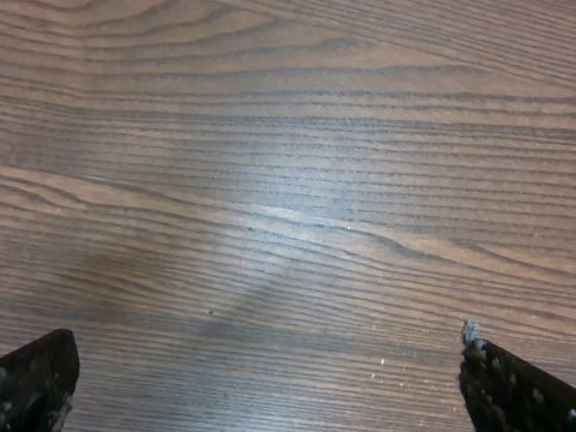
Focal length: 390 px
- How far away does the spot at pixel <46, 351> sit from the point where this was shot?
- 3.2 in.
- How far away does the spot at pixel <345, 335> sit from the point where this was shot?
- 9.7 in.
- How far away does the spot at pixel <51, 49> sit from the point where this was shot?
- 8.8 in.
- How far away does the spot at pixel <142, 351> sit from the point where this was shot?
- 8.8 in.
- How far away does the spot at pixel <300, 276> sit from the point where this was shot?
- 9.5 in.
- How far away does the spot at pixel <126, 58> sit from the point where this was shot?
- 9.1 in.
